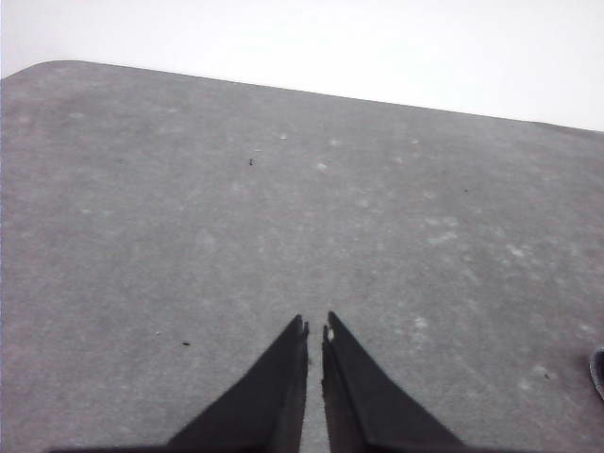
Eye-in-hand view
Operator: In three-dimensional space, how far apart are point <483, 25> and point <310, 219>? Tell me briefly.
Robot: Close to 484 mm.
Operator: Point <301, 313> closer than 200 mm to the lens? Write 1 for yes and 0 for no.
Robot: 0
Operator: How far away from the viewer does point <263, 435> sit? Tell me briefly.
Robot: Depth: 70 mm.
Operator: How far away does point <310, 219> sit from the point where this was shot? Answer in a sentence.
Robot: I'd estimate 385 mm.
Operator: what is distance between point <162, 334> and point <301, 313>
Tell me briefly.
Robot: Somewhere around 87 mm.
Operator: How far does the camera sit from point <360, 187>? Answer in a sentence.
Robot: Its depth is about 451 mm.
Operator: How far back from the lens is point <483, 25>? Tell me briefly.
Robot: Roughly 659 mm from the viewpoint.
Operator: closer to camera: point <250, 403> or point <162, 334>? Answer in a sentence.
Robot: It looks like point <250, 403> is nearer.
